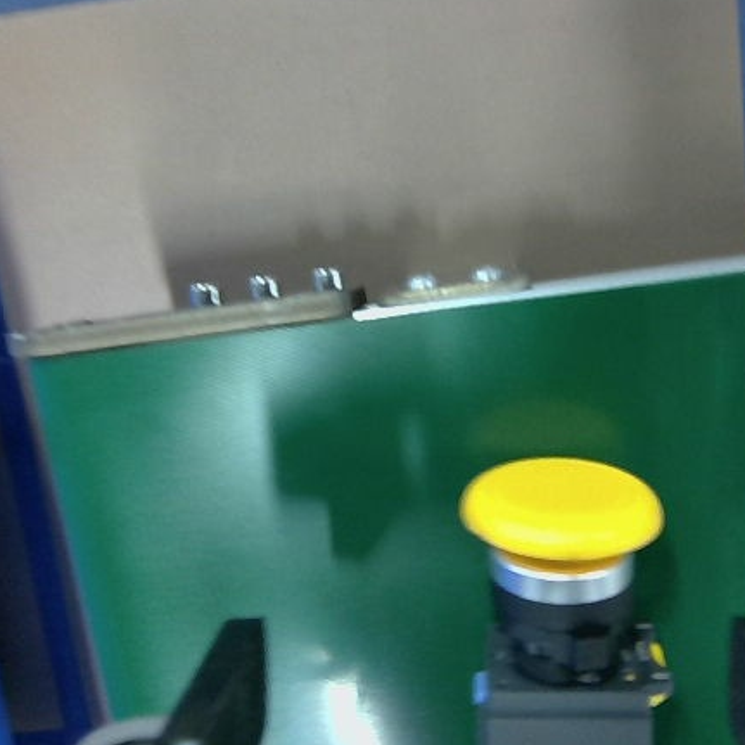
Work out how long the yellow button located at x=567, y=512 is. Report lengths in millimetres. Approximately 44 millimeters
